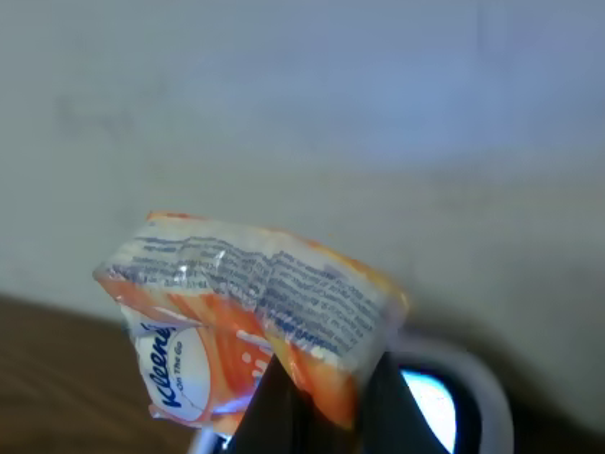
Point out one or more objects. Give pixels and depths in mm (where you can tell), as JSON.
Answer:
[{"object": "orange-and-white plastic tissue packet", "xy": [245, 319], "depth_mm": 89}, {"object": "white box-shaped scanner", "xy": [453, 401]}]

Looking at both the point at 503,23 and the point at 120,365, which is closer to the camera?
the point at 503,23

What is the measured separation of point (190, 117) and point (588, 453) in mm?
217

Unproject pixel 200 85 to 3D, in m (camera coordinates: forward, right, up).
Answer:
(0.191, -0.041, 0.058)

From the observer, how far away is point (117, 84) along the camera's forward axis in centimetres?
21.1

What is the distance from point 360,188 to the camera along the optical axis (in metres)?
0.184

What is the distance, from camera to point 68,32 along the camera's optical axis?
0.678ft

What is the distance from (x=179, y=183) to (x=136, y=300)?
0.135m

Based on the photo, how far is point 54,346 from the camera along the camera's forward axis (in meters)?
0.329

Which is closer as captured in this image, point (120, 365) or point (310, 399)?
point (310, 399)

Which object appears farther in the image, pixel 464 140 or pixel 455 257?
pixel 455 257

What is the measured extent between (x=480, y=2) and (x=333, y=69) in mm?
52

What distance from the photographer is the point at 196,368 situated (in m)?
0.102

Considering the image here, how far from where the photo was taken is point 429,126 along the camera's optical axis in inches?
6.24

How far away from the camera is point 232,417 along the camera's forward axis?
104 mm

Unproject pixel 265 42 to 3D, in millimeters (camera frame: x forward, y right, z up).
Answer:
(169, -13, 67)

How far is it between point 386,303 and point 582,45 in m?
0.098

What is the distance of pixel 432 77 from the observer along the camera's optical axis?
149 mm
